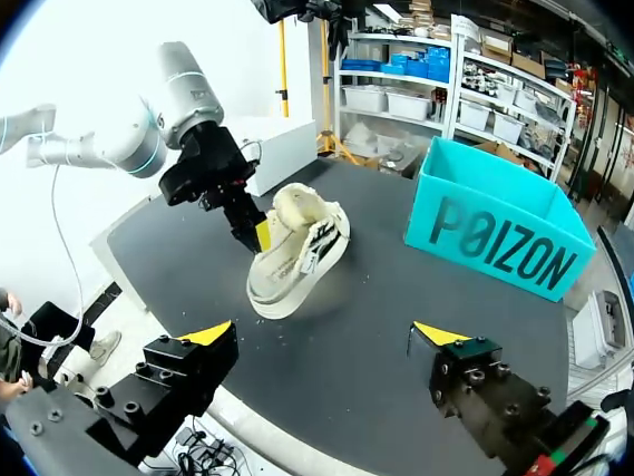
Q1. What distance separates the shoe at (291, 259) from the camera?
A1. Close to 37.5cm.

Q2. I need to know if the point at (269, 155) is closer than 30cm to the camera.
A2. no

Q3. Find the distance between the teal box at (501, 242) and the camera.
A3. Roughly 31.6cm.

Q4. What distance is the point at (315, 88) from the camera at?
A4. 212.7cm, roughly.

